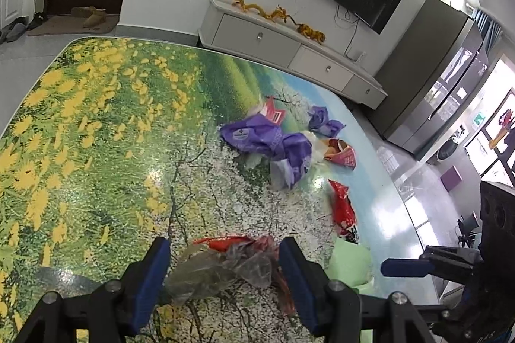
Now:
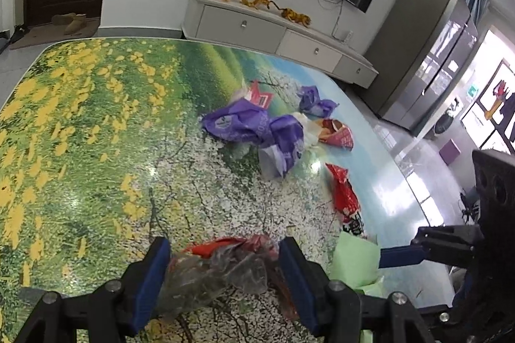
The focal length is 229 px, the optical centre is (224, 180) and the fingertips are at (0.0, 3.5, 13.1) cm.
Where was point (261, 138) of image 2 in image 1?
[273, 152]
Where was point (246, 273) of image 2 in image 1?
[254, 268]
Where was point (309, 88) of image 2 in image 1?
[320, 108]
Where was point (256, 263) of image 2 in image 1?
[263, 260]
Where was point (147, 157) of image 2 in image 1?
[169, 159]
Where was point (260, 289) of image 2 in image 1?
[264, 284]
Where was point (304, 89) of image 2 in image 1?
[315, 109]
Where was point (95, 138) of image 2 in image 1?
[121, 135]
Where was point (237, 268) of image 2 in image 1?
[247, 263]
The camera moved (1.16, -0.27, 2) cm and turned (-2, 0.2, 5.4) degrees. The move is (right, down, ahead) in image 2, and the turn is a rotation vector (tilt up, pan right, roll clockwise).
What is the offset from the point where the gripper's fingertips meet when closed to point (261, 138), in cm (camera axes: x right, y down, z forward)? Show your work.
Same point in image 1: (273, 152)
Lens distortion: small
Without the rotation = (273, 152) rotated by (2, -0.2, -5.4) degrees = (269, 139)
Parallax in x = 269 − 261 = 8 px, too small to triangulate
Depth ≈ 18.9 cm
Right of the camera = (x − centre x) × depth ÷ focal length = (261 − 224) × 18.9 ÷ 229 = 3.1 cm
Down from the camera = (y − centre y) × depth ÷ focal length = (138 − 180) × 18.9 ÷ 229 = -3.5 cm
Offset = (right, down, depth) − fingertips = (3.1, -3.5, 18.9) − (0.0, 3.5, 13.1) = (3.1, -7.0, 5.8) cm
Would the fingertips close on that exact spot? no
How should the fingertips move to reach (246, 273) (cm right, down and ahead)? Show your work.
Same point in image 1: (254, 268)
Lens distortion: small
Without the rotation = (254, 268) rotated by (2, -0.2, -5.4) degrees = (260, 256)
Parallax in y = 256 − 273 = -17 px
Pixels from centre = 256 − 180 = 76 px
Depth = (focal length × move down − pixels from centre × move ahead) ÷ parallax = (229 × (-0.27) − 76 × 2) ÷ (-17) = (-61.83 − 152) ÷ (-17) = -213.83 ÷ (-17) = 12.6 cm
Right of the camera ≈ 1.3 cm
Down from the camera ≈ 5.4 cm
Offset = (right, down, depth) − fingertips = (1.3, 5.4, 12.6) − (0.0, 3.5, 13.1) = (1.3, 1.9, -0.5) cm
Would the fingertips close on that exact spot? maybe
